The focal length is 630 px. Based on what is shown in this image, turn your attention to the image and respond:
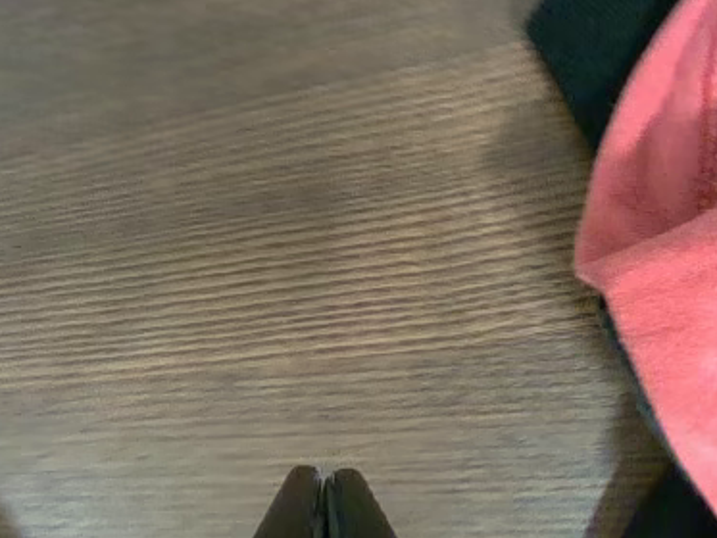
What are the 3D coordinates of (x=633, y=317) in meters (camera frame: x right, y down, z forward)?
(0.051, 0.009, 0.119)

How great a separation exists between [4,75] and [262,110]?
79 mm

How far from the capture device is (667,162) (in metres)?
0.129

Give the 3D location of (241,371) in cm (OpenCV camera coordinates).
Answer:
(-3.0, 2.6, 15.8)

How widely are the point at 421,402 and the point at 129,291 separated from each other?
8.2cm

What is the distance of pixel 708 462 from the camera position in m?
0.123

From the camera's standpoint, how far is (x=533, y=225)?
147 millimetres

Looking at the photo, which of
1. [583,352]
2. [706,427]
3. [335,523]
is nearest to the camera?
[335,523]

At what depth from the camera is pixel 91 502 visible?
0.165 meters

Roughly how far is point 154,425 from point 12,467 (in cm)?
4.6

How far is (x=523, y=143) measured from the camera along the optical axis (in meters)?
0.148

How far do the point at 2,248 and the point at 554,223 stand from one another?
0.486 feet

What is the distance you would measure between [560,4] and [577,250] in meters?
0.058

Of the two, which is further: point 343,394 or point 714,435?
point 343,394

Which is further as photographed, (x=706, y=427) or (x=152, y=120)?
(x=152, y=120)

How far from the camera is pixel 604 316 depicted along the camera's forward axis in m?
0.135

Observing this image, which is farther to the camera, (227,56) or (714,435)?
(227,56)

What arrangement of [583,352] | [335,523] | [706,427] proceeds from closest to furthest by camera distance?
[335,523], [706,427], [583,352]

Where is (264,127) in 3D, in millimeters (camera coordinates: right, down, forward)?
(-24, -36, 159)

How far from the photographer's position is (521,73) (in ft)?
0.488

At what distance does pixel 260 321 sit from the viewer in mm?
158

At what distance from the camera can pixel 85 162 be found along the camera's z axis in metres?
0.167

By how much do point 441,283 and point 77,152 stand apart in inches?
4.12
